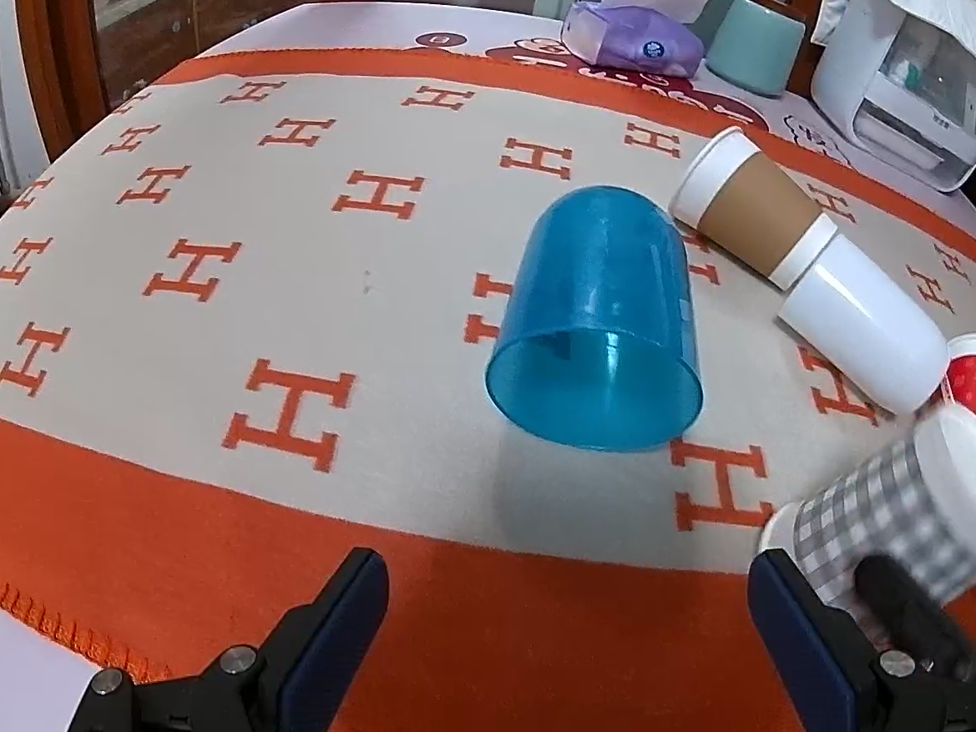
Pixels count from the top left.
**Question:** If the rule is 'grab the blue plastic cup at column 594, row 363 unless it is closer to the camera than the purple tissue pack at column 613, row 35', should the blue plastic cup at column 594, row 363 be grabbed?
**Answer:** no

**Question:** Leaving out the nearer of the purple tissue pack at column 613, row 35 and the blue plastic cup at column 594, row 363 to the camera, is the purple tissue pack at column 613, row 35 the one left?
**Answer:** yes

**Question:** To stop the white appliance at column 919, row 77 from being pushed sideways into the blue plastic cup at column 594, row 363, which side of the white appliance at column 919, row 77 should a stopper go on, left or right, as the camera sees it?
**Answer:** left

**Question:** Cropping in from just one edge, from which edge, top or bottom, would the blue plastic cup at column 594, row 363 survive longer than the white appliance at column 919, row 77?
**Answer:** top

